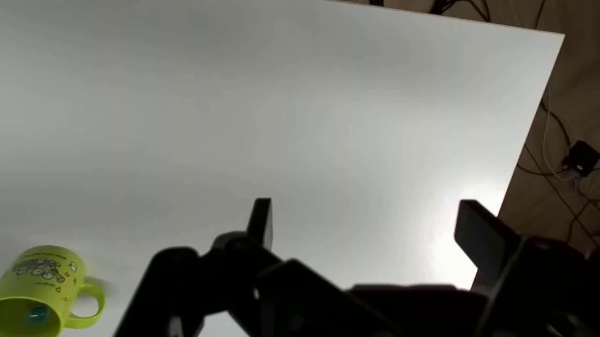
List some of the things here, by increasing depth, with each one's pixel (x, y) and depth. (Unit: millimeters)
- yellow-green mug: [38, 292]; 391 mm
- teal object: [40, 314]; 424 mm
- black power adapter: [582, 158]; 1649 mm

